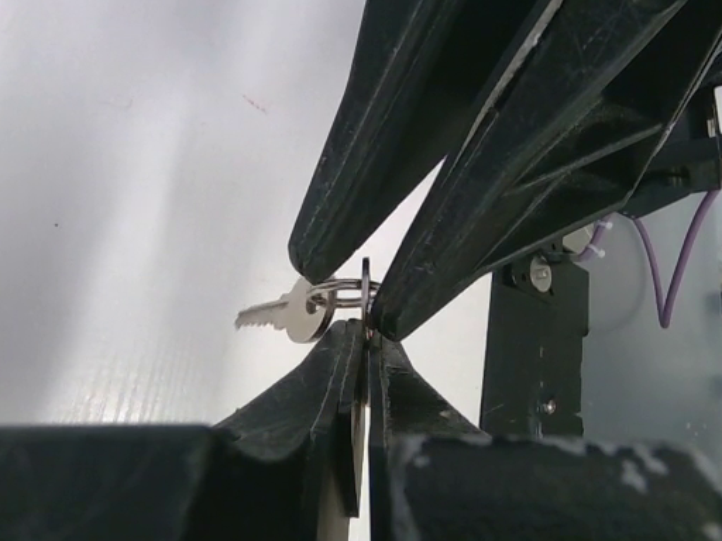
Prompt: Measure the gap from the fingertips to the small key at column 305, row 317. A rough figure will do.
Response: 0.02 m

